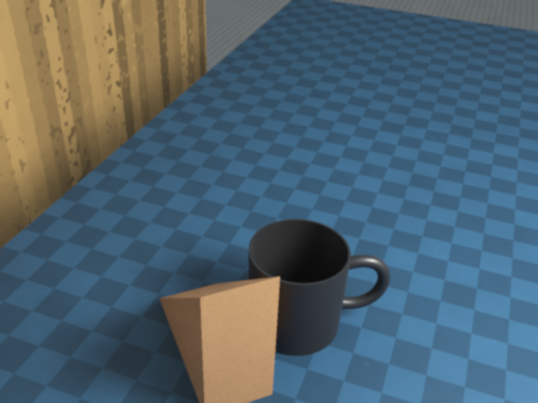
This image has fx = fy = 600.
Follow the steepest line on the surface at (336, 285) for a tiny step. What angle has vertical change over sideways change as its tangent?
89 degrees
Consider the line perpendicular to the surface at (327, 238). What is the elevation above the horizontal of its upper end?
0 degrees
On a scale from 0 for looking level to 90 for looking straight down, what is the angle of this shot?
35 degrees
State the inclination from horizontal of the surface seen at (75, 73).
90 degrees
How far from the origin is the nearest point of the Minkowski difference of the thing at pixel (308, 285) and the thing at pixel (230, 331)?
0.7 cm
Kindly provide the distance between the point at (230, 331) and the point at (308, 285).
7.1 cm
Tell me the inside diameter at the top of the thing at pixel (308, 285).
7.3 cm
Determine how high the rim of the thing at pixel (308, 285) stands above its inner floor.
7.0 cm
